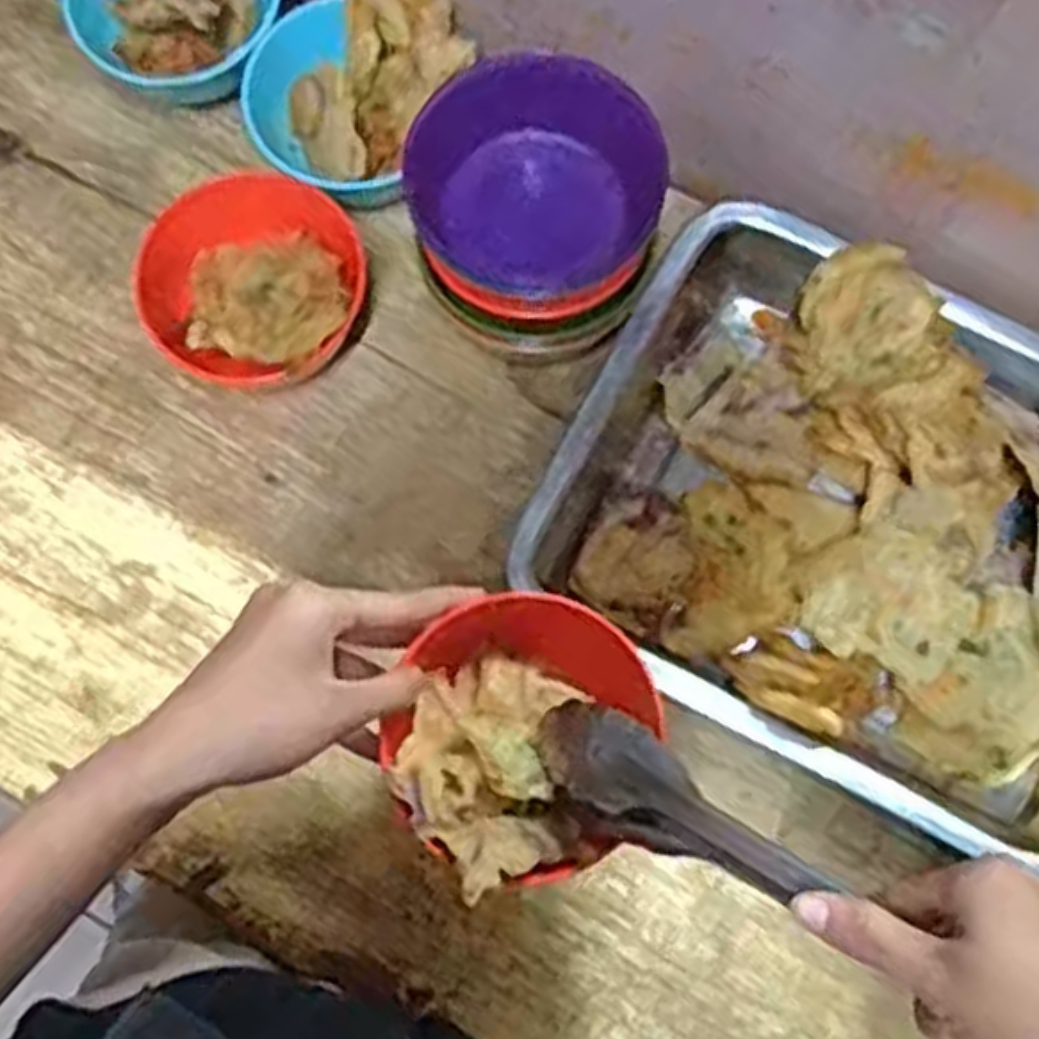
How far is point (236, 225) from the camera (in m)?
0.578
